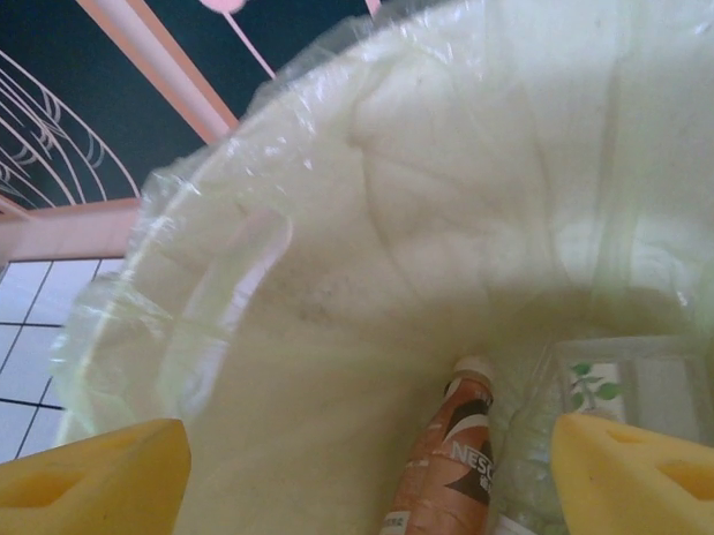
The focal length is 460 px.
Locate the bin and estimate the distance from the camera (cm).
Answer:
[336, 221], 19.3 cm

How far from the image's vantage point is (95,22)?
287 mm

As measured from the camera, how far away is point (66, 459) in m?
0.072

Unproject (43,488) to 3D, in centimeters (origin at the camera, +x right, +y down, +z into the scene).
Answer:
(-4.9, 3.5, 7.0)

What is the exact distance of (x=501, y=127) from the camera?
0.180 meters

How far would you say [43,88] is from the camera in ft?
1.140

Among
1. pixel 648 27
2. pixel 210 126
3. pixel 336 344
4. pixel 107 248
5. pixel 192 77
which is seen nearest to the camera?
pixel 648 27

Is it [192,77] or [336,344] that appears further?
[192,77]

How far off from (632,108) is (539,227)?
0.077 m

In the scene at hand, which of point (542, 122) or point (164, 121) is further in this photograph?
point (164, 121)

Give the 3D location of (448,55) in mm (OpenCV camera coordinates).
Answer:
(31, -73, 157)

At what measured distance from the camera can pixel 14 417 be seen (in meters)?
0.551

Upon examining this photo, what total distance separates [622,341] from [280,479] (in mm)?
192

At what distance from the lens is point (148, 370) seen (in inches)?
5.73

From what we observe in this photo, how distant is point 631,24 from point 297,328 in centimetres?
16.7

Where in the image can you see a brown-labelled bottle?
(445, 464)

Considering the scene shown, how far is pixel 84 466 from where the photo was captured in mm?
70

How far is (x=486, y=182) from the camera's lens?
20.4cm

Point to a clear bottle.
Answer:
(527,480)

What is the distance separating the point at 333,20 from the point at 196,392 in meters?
0.217
